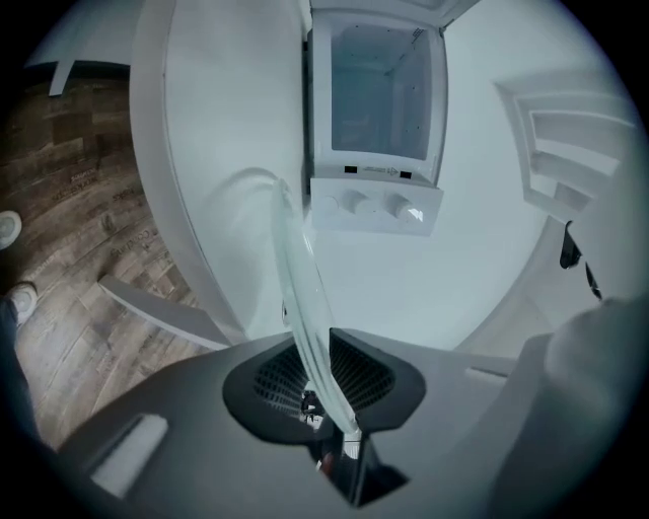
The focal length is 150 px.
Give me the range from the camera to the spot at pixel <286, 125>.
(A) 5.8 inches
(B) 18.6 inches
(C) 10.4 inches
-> A
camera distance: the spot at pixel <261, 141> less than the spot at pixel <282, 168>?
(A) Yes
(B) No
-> A
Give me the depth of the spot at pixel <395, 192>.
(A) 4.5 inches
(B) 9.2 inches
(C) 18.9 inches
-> B
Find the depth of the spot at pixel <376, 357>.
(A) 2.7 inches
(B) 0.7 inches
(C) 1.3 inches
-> A
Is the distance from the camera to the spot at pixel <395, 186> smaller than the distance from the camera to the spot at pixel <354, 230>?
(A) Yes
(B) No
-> A
